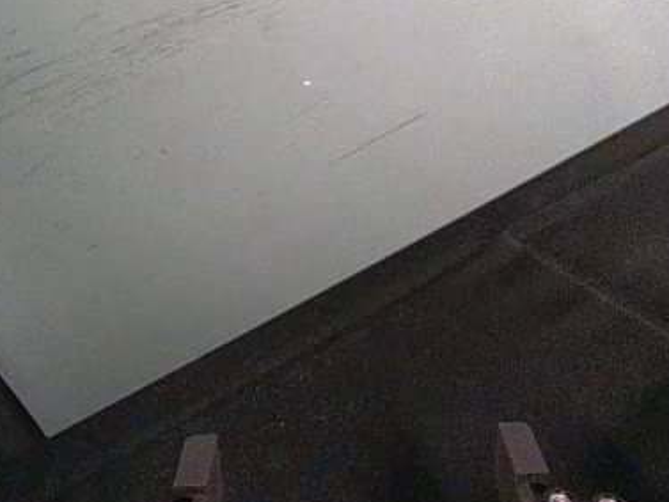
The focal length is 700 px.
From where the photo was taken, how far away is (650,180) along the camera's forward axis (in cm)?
41.6

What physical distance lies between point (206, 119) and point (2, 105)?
0.185m

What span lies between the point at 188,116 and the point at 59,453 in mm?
362

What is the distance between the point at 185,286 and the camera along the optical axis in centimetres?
74.5

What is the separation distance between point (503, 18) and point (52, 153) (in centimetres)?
48.9

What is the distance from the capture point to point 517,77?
0.783m

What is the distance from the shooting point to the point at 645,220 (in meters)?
0.391

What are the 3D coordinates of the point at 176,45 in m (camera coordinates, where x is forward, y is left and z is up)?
(0.643, 0.149, 0.194)

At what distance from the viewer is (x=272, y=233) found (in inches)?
29.72

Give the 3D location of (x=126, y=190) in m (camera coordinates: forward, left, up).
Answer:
(0.683, 0.204, 0.060)

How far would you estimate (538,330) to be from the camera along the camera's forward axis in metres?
0.356

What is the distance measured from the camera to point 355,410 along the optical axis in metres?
0.355

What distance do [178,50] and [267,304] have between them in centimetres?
29.4

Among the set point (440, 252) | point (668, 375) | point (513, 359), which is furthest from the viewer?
point (440, 252)

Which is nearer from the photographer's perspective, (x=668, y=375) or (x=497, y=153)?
(x=668, y=375)

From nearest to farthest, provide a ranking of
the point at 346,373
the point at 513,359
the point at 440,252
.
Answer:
the point at 513,359 < the point at 346,373 < the point at 440,252

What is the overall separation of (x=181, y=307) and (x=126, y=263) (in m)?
0.079

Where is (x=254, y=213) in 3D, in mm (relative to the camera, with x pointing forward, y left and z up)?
(738, 84, 40)

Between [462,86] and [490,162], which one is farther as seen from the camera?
[490,162]

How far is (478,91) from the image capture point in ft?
2.534

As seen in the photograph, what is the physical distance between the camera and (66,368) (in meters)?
0.736

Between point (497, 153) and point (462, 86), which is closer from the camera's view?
point (462, 86)

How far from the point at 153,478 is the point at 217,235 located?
1.277 ft
